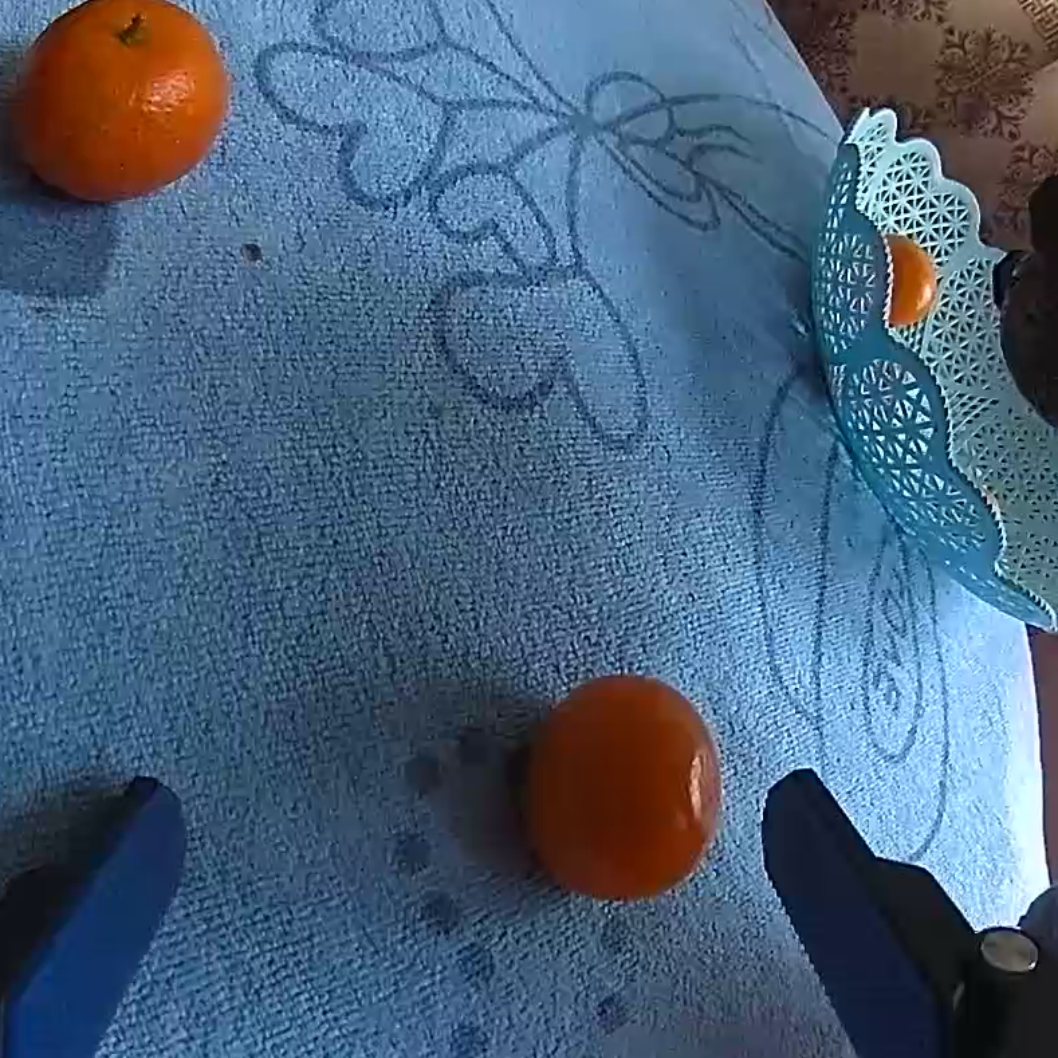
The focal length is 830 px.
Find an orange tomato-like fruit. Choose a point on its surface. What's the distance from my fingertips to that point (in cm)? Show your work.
Where the fingertips would meet: at (472, 771), depth ≈ 13.1 cm
Orange tomato-like fruit: at (626, 765), depth ≈ 13.5 cm
Ahead = object depth - fingertip depth = 13.5 - 13.1 = 0.4 cm
Right of the fingertips ≈ 2.6 cm
Down from the fingertips ≈ 0.1 cm
Distance = √(ahead² + right² + down²) = √(0.4² + 2.6² + 0.1²) = 2.6 cm
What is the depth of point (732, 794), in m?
0.184
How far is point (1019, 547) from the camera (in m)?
0.300
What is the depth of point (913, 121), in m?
0.782
